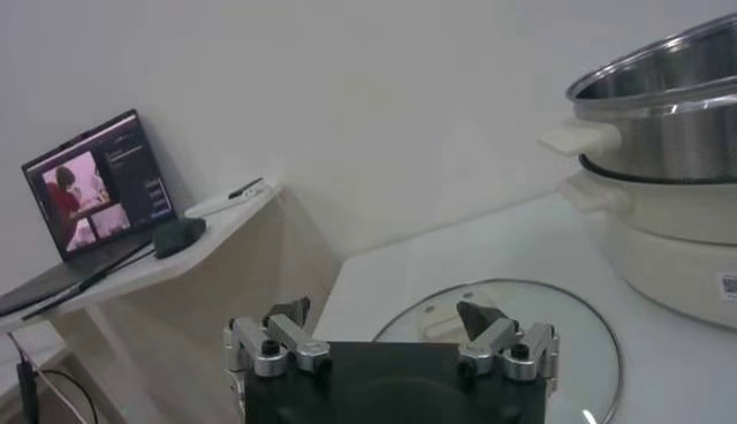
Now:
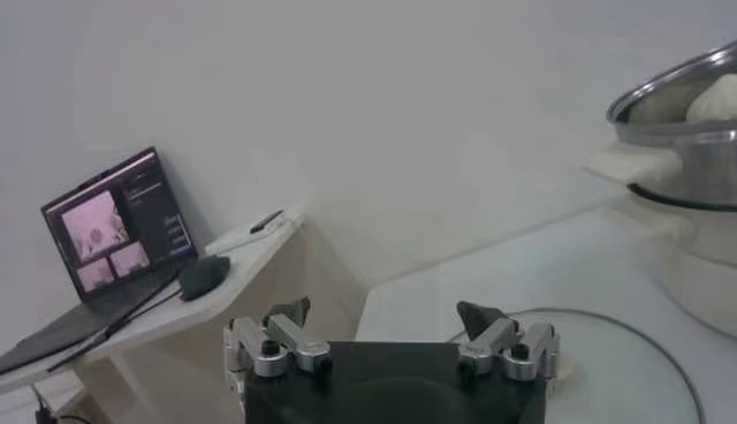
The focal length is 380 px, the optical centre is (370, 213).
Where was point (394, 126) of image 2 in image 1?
[374, 98]
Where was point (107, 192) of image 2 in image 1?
[88, 153]
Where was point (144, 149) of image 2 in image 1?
[125, 111]
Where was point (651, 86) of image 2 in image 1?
[612, 68]
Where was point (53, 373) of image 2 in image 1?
[29, 322]
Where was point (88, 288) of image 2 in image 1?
[69, 248]
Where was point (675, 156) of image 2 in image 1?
[616, 130]
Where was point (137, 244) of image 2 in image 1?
[118, 206]
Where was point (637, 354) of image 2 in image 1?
[578, 320]
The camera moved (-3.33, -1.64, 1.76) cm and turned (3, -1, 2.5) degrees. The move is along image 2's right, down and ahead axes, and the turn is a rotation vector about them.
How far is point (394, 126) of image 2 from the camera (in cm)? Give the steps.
In image 1: (374, 98)
Lens distortion: small
Corrected for the turn = (374, 98) rotated by (-3, 1, -2.5) degrees = (376, 119)
Disparity in x = 376 - 394 = -18 px
Pixels from centre = 376 - 370 = 6 px
Depth = (focal length × move right - pixels from centre × move ahead) / disparity = (380 × (-3.33) - 6 × 1.76) / (-18) = (-1265.4 - 10.56) / (-18) = -1275.96 / (-18) = 70.9 cm
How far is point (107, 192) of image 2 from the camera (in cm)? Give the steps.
In image 1: (88, 153)
Lens distortion: small
Corrected for the turn = (88, 153) rotated by (-3, 1, -2.5) degrees = (98, 186)
Disparity in x = 98 - 107 = -9 px, too small to triangulate
Estimated depth ≈ 82.6 cm
